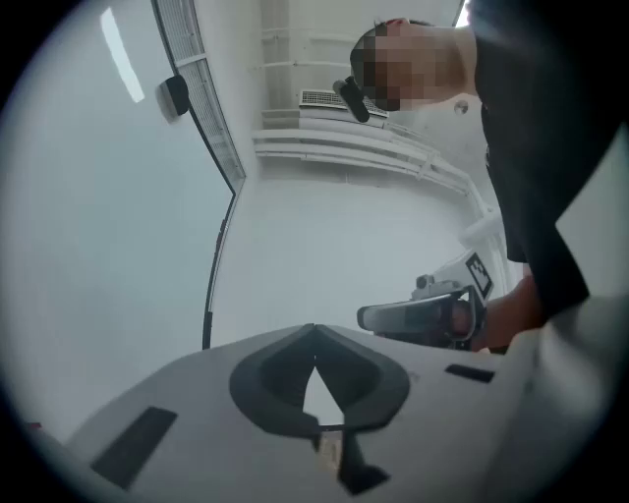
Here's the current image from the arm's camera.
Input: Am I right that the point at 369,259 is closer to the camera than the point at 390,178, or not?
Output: yes
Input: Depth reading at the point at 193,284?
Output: 0.45 metres
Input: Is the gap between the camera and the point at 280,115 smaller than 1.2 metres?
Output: no
